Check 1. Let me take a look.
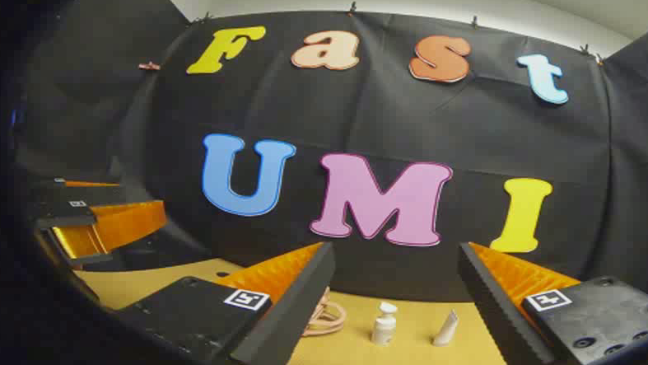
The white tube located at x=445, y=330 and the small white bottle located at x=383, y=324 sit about 0.14 m from each other.
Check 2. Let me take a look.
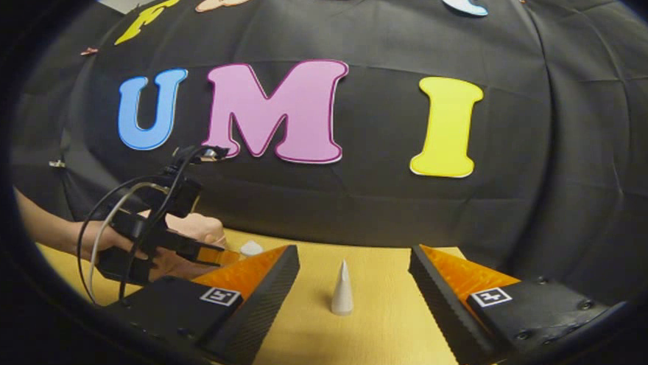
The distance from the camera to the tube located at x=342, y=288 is 0.32 m.
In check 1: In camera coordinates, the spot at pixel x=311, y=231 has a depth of 0.71 m.
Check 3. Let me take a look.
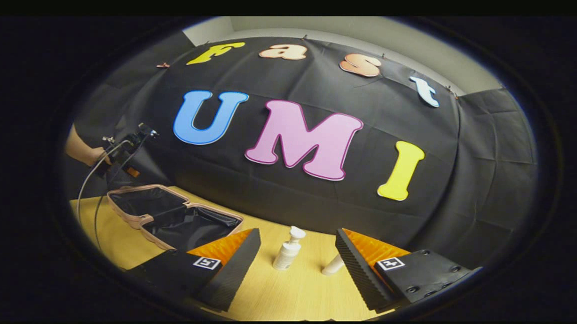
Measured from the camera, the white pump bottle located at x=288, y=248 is 0.30 m away.
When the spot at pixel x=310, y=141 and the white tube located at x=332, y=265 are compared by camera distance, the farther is the spot at pixel x=310, y=141.
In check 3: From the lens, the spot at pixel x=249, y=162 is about 0.55 m away.
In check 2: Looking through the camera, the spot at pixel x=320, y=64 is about 0.43 m away.
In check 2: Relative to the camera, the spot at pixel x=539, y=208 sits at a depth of 0.46 m.
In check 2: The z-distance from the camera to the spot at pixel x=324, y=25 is 0.40 m.
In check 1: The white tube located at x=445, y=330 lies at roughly 0.40 m from the camera.
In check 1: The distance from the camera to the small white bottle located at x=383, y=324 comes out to 0.42 m.
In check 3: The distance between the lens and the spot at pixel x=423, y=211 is 0.50 m.
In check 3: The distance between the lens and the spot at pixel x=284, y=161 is 0.53 m.
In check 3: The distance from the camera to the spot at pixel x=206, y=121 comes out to 0.54 m.
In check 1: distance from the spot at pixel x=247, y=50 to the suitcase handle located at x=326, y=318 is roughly 1.01 m
